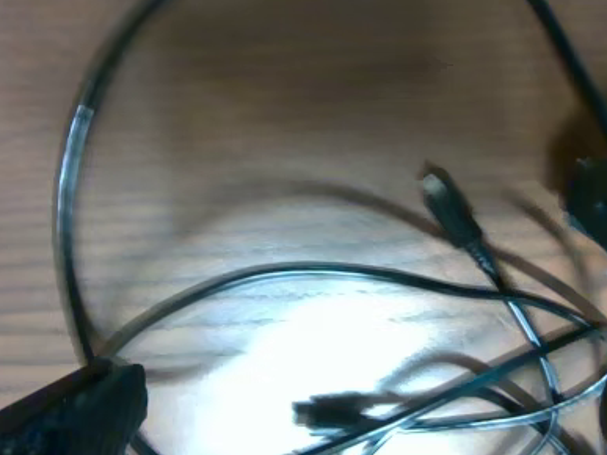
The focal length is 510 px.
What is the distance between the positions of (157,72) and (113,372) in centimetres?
10.2

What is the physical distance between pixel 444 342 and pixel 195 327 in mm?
87

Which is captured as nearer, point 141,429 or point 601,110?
point 601,110

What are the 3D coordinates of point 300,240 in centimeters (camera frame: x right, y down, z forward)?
(0.0, 0.4, 17.4)

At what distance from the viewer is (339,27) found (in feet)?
0.533

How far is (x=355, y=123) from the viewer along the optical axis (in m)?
0.168

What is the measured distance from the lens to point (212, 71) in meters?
0.166

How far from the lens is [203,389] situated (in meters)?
0.184

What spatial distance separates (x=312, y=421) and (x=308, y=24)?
136 mm

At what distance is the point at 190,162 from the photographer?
0.170 m

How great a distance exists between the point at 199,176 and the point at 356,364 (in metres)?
0.084

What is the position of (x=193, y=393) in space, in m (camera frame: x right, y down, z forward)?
(-0.037, 0.057, 0.184)

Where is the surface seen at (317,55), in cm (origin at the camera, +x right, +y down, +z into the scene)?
(0.5, -5.6, 16.4)

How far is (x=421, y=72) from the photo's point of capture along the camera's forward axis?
16.4cm

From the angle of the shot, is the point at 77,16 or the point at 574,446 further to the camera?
the point at 574,446

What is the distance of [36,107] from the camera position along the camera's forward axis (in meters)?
0.168

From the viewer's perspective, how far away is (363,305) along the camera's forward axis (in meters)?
0.178

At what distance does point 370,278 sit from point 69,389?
10.9 centimetres

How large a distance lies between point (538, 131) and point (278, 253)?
99mm

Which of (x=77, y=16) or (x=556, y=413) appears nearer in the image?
(x=77, y=16)

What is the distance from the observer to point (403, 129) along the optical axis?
0.168 m
